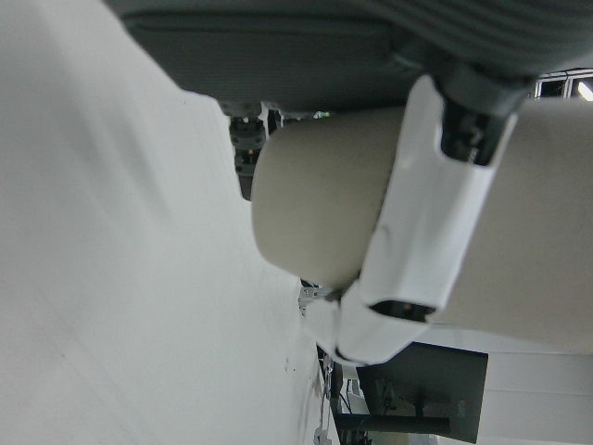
- camera range to the point at [305, 29] (inches): 2.9
- the tan cup @ [324, 212] distance from lens (inches): 4.0
- depth difference (the point at [242, 338] farther than the point at [363, 284]) (inches): 15.6
- distance the tan cup @ [324, 212] to the point at [242, 338] (inches): 16.4
- the point at [437, 239] distance to camera (inches): 3.2
- the point at [509, 124] depth from viewpoint (inches): 2.9
- the point at [459, 204] camera depth (inches): 3.1
- measured depth of the point at [378, 260] (inches): 3.5
